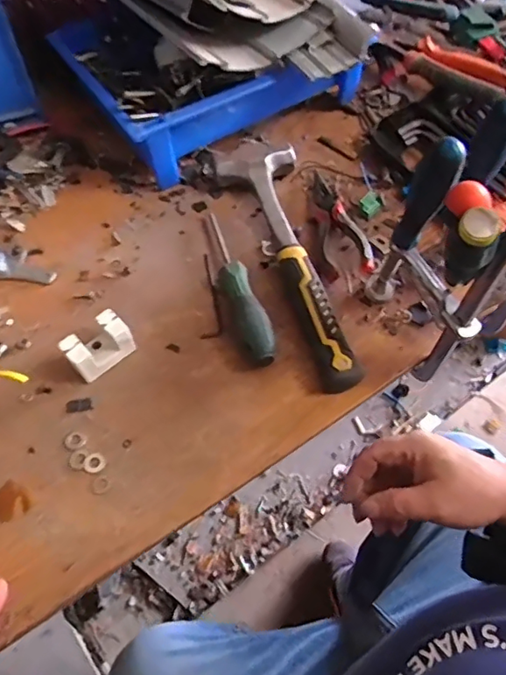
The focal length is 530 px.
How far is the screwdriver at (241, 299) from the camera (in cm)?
52.6
